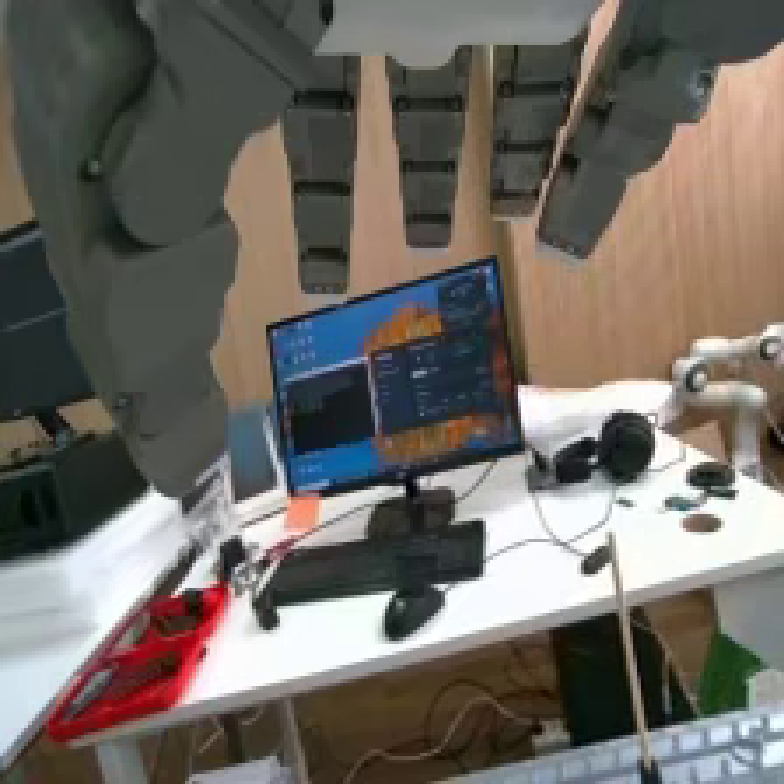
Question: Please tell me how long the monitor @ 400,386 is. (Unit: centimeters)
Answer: 53 cm

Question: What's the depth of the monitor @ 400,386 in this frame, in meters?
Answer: 1.06 m

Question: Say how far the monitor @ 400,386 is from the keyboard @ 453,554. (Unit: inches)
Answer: 12 in

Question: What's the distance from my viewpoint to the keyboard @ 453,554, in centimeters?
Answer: 88 cm

